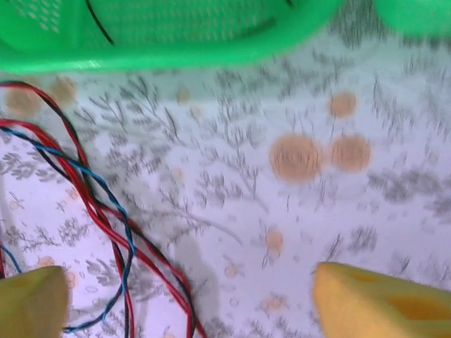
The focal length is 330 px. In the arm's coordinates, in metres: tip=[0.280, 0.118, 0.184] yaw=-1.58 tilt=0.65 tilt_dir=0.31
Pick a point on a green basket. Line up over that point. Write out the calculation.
Green basket: at (170, 11)
Going straight down, the gripper lands at: (238, 237)
Gap right in the image ≈ -0.051 m
Gap up in the image ≈ 0.200 m
Image right, in the arm's axes = (cos(yaw), sin(yaw)) = (cos(-1.58), sin(-1.58)) = (-0.009, -1.000)
Image up, in the arm's axes = (-sin(yaw), cos(yaw)) = (1.000, -0.009)
Move = gap right · image right + gap up · image up = -0.051 · (-0.009, -1.000) + 0.200 · (1.000, -0.009) = (0.200, 0.049) m
Goal = tip + move = (0.280, 0.118) + (0.200, 0.049) = (0.480, 0.167) m
Length of the move = √(0.200² + 0.049²) = 0.206 m
Lined up already (within 0.02 m)? 0.206 ≥ 0.02, so no
